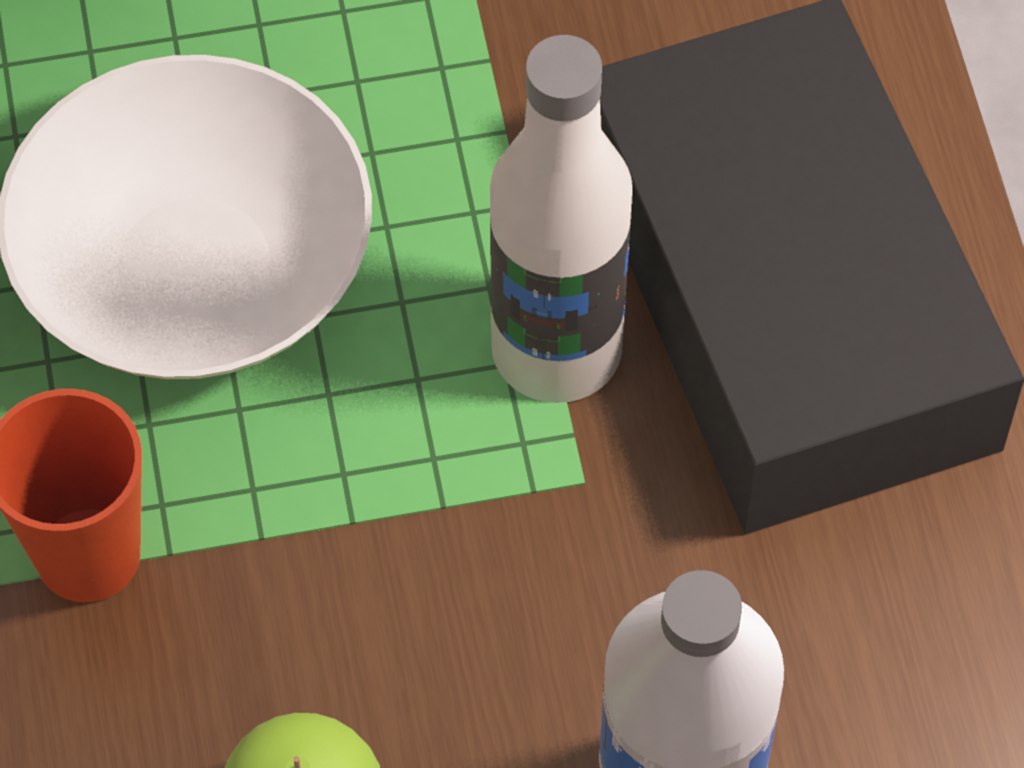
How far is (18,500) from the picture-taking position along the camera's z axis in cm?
142.6

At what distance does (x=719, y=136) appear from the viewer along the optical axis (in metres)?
1.489

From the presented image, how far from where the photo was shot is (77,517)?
1472 millimetres

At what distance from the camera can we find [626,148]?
1.486m

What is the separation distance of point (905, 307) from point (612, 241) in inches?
5.63

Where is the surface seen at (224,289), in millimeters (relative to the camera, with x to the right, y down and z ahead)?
(-132, -44, 1526)

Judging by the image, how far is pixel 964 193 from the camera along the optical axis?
61.30 inches

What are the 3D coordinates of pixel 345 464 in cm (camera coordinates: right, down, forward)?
(-7.5, 3.6, 148.8)

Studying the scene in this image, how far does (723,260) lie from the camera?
57.42 inches

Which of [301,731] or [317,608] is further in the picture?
[317,608]

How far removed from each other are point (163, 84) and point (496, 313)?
20.1cm

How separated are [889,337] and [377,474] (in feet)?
0.778

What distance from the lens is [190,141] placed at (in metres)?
1.549

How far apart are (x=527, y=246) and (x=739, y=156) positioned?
0.144 m

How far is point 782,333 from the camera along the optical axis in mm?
1441

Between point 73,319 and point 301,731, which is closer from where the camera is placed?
point 301,731
